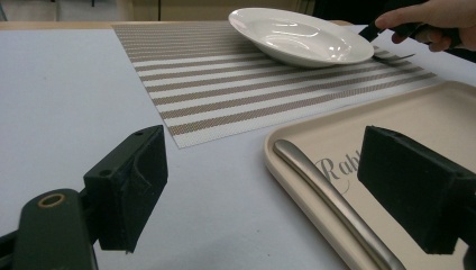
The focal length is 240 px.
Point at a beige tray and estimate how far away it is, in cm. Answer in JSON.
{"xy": [430, 114], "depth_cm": 29.0}
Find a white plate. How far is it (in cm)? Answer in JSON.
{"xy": [303, 41], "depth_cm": 41.0}
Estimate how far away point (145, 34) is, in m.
0.350
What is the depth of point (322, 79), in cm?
32.4
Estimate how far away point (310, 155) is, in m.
0.198
